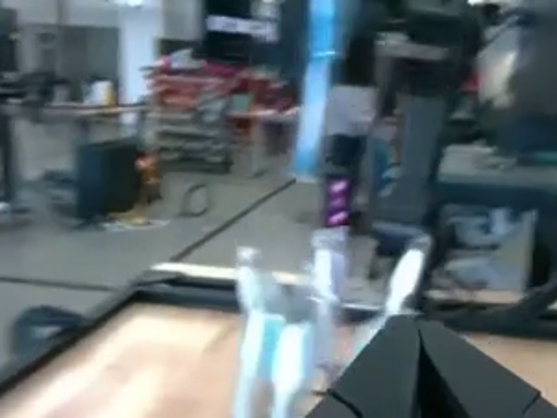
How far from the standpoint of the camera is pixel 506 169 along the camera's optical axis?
112.8 centimetres

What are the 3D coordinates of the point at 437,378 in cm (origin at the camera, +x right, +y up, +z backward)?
(2.2, -2.4, -8.0)

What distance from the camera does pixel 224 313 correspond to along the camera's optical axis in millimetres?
756

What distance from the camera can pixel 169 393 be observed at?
0.569 meters

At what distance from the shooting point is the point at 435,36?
0.442 metres

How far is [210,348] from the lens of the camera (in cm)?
66.1

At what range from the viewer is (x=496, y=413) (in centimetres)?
6.5

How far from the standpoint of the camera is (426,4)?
0.437 meters

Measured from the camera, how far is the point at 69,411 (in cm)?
53.8

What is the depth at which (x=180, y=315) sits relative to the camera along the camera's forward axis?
74.8 centimetres

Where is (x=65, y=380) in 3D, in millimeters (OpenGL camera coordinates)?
(-200, -164, -593)

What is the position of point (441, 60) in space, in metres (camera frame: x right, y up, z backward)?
(0.124, 0.113, -0.447)
